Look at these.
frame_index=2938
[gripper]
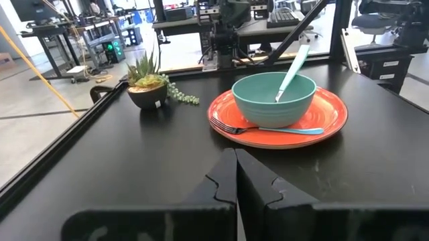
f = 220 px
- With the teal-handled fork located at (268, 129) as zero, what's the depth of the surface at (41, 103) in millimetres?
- 2839 millimetres
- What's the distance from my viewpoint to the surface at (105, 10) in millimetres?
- 4937 millimetres
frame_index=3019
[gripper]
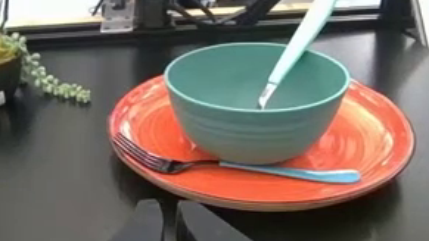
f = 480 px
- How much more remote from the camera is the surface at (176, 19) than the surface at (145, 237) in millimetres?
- 684 millimetres
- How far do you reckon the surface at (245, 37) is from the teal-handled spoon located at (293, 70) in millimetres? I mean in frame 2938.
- 646 millimetres
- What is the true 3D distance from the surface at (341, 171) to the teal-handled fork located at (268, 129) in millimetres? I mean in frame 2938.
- 135 millimetres
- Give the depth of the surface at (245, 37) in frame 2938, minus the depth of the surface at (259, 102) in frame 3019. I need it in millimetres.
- 553 millimetres
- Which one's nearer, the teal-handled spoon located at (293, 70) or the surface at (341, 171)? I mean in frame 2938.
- The surface at (341, 171)
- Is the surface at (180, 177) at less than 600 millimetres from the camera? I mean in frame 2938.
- Yes
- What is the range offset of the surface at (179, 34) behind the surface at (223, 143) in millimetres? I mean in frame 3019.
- 346 millimetres
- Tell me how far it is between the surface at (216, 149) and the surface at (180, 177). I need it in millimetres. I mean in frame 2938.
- 85 millimetres
